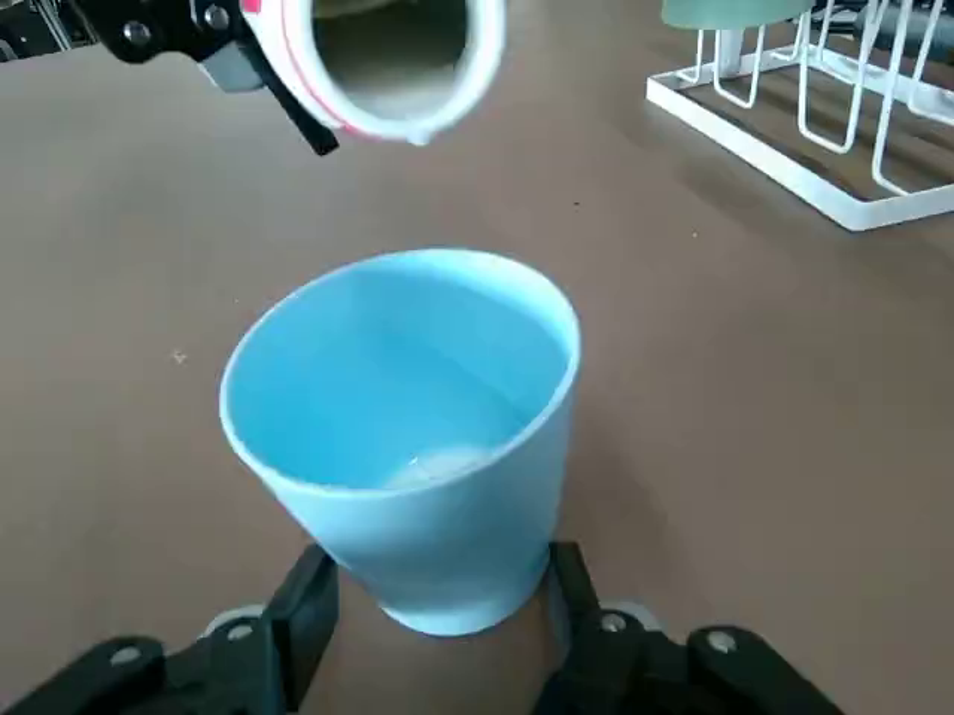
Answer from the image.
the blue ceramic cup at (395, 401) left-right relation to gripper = left
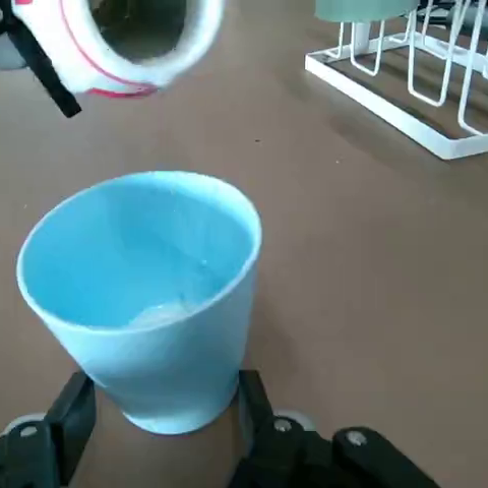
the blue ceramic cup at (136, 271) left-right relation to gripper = left
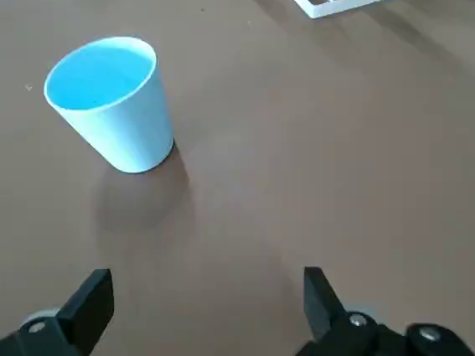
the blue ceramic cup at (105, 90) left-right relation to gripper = left
